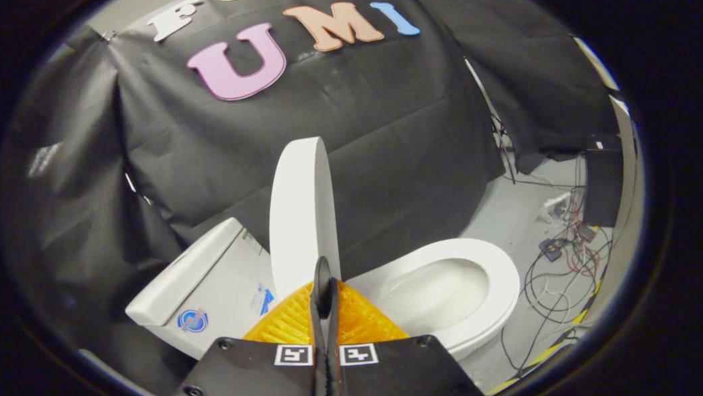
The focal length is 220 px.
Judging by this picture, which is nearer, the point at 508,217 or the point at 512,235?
the point at 512,235

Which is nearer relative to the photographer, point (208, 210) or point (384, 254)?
point (208, 210)

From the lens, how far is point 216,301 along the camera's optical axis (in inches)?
9.50

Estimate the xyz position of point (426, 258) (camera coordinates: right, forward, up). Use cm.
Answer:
(18.8, 50.0, -16.7)

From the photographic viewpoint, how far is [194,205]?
1.788 feet

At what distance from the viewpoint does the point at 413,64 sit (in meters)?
0.736

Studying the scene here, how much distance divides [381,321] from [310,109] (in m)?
0.692

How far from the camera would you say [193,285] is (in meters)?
0.220

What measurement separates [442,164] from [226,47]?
984 mm

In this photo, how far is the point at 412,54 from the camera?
2.390 ft

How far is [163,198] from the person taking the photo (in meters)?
0.494

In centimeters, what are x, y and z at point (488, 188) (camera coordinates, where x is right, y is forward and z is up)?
(92.9, 127.8, 7.1)

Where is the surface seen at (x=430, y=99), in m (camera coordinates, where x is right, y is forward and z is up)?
(0.341, 0.788, 0.468)

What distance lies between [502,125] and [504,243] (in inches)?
32.87

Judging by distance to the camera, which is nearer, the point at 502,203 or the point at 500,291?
the point at 500,291

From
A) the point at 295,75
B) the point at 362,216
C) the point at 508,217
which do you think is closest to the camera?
the point at 295,75

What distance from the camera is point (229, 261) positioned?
1.066ft

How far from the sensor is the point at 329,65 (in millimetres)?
626

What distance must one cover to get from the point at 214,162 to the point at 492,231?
3.982ft

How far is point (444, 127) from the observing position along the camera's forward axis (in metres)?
0.835

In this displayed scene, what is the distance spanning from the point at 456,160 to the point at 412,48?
61.1 cm

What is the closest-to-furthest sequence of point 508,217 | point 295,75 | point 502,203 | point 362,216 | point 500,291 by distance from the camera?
point 500,291 < point 295,75 < point 362,216 < point 508,217 < point 502,203

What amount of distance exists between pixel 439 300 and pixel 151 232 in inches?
28.96
